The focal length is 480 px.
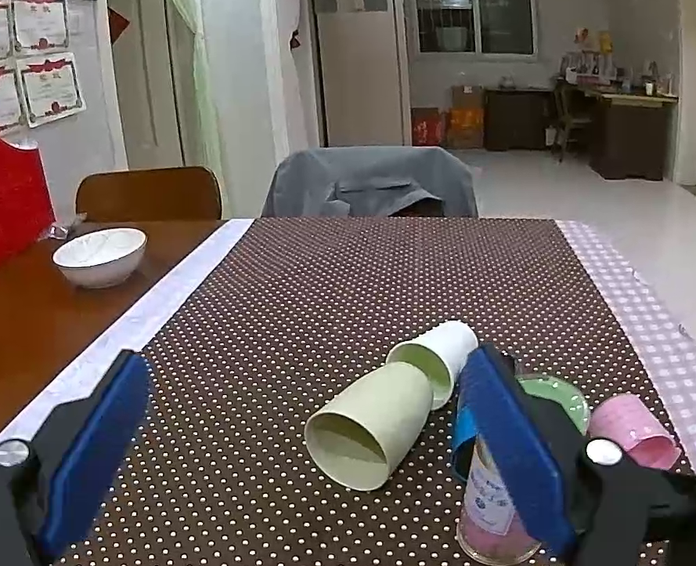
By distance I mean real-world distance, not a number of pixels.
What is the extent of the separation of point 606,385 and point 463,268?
0.319 meters

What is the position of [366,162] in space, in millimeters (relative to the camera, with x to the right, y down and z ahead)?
(46, -291, 1154)

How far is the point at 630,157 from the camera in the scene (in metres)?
3.468

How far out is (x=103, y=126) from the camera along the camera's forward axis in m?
1.469

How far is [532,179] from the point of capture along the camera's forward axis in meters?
3.679

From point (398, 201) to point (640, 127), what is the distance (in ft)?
11.107

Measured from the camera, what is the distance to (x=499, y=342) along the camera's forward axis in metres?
0.546

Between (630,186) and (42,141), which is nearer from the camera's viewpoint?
(42,141)

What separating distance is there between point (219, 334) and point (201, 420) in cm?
15.9

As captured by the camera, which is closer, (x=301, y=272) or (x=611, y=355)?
(x=611, y=355)

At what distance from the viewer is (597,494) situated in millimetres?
70

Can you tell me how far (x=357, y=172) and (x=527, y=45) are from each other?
14.380 feet

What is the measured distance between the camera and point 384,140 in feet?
12.892

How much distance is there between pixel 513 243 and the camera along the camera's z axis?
2.601ft

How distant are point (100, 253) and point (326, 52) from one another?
3.398 meters

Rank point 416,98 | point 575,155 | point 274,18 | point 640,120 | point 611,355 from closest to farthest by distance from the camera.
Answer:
point 611,355 < point 274,18 < point 640,120 < point 575,155 < point 416,98

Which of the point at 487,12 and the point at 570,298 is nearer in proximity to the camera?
the point at 570,298

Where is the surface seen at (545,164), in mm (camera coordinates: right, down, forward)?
(1817, -1030, 4054)

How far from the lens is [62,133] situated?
125.3 centimetres

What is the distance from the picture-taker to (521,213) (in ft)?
9.886

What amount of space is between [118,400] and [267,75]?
2.503 m

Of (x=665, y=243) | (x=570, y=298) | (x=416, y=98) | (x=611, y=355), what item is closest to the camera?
(x=611, y=355)

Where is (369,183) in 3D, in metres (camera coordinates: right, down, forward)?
(0.052, -0.239, 1.145)
